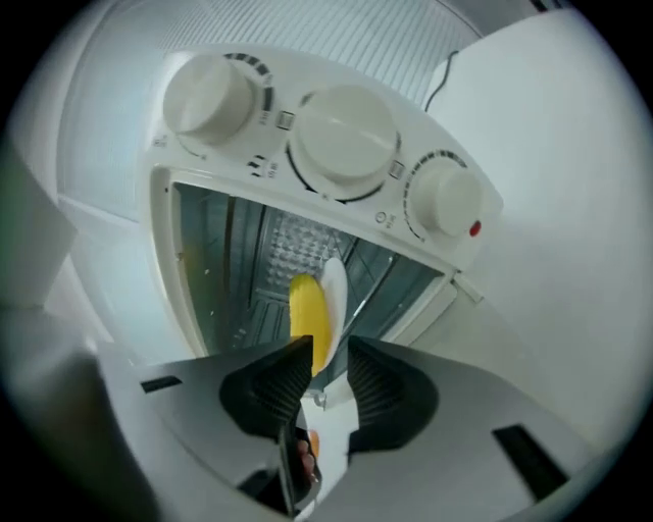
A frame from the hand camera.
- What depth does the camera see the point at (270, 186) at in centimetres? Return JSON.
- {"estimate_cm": 6.5}
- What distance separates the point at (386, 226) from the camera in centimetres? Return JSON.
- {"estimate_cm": 8.1}
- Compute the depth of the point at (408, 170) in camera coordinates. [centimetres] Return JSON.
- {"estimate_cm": 6.6}
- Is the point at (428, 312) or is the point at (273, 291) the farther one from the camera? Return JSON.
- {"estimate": "point at (273, 291)"}
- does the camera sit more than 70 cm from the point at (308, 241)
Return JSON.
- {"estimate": false}
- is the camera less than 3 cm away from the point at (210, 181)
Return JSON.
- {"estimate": false}
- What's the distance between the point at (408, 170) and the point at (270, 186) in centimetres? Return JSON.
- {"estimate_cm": 6.8}
